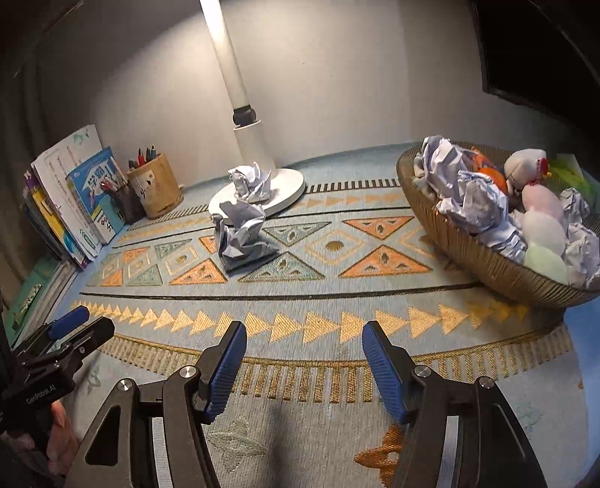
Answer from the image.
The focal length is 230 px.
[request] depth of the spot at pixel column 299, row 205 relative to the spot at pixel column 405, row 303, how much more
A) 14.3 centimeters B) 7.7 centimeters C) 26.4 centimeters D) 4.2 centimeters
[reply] A
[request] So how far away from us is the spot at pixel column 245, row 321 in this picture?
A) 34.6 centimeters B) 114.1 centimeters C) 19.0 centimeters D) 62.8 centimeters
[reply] C
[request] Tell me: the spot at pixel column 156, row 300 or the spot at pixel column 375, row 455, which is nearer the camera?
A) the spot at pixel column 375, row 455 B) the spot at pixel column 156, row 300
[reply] A
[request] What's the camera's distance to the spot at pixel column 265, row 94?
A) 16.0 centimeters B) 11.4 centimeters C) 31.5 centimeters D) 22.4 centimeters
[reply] C
